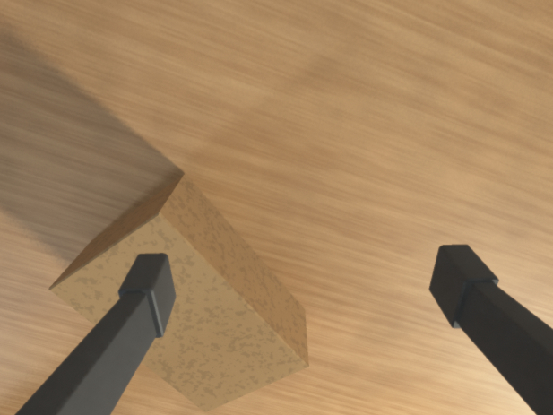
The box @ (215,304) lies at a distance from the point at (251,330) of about 2.3 cm.
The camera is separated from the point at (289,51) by 14.7 cm.
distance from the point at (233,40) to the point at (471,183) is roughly 13.2 cm
